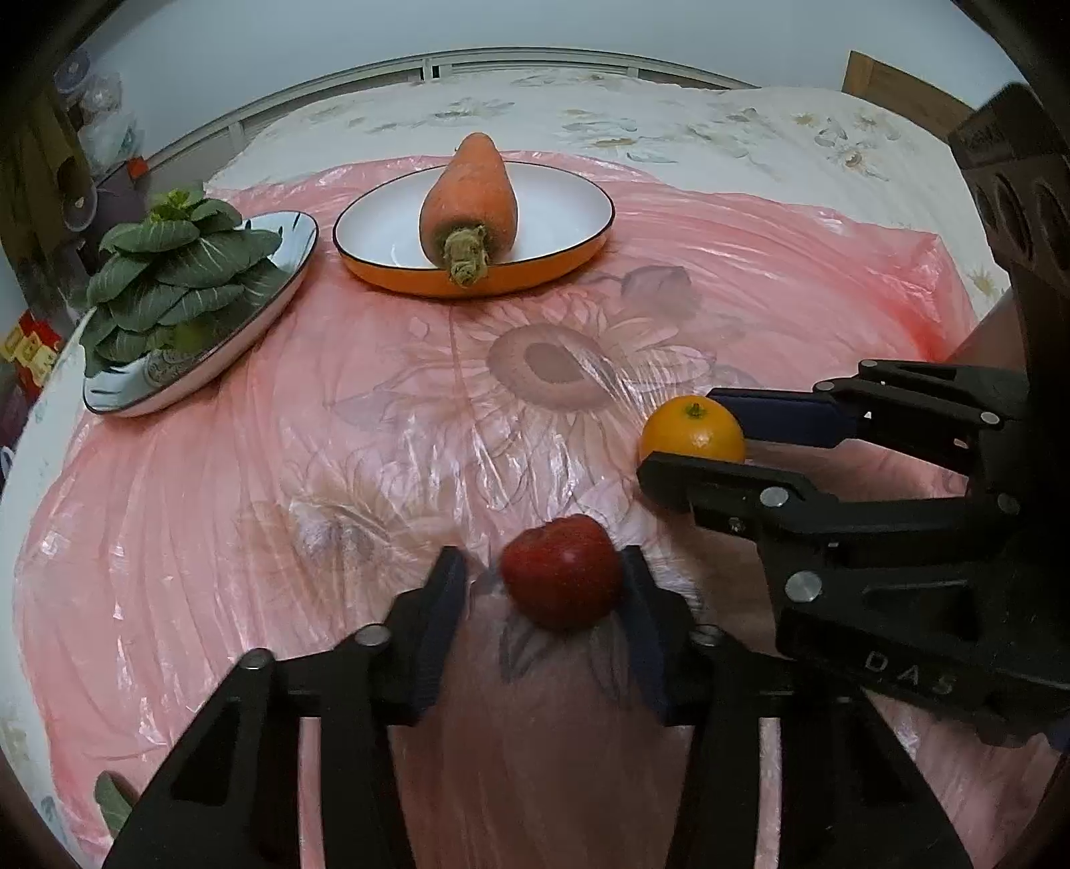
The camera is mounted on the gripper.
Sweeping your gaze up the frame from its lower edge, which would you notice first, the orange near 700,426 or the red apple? The red apple.
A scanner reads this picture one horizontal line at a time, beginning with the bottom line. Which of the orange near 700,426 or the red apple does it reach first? The red apple.
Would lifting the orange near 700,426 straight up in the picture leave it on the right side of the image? Yes.
